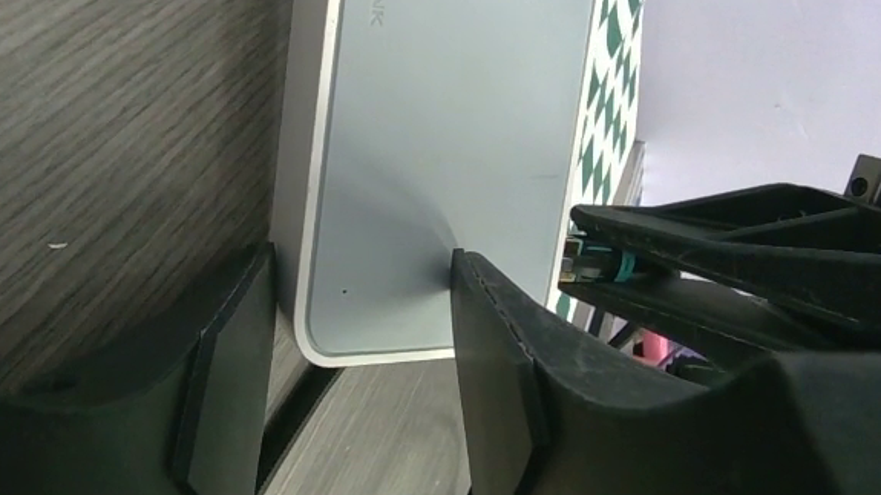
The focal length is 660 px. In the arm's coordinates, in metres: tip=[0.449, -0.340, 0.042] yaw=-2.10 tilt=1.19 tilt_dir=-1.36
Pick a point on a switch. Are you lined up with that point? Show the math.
Switch: at (446, 114)
Going straight down, the gripper lands at: (361, 257)
Error right in the picture ≈ 0.008 m
Error up in the picture ≈ 0.032 m
Picture right, in the arm's axes = (cos(yaw), sin(yaw)) = (cos(-2.10), sin(-2.10)) = (-0.505, -0.863)
Picture up, in the arm's axes = (-sin(yaw), cos(yaw)) = (0.863, -0.505)
Move = error right * picture right + error up * picture up = 0.008 * (-0.505, -0.863) + 0.032 * (0.863, -0.505) = (0.024, -0.023) m
Goal = tip + move = (0.449, -0.340) + (0.024, -0.023) = (0.473, -0.363) m
Distance to move = sqrt(0.024^2 + (-0.023)^2) = 0.033 m
Lined up (within 0.02 m)? 0.033 >= 0.02, so no
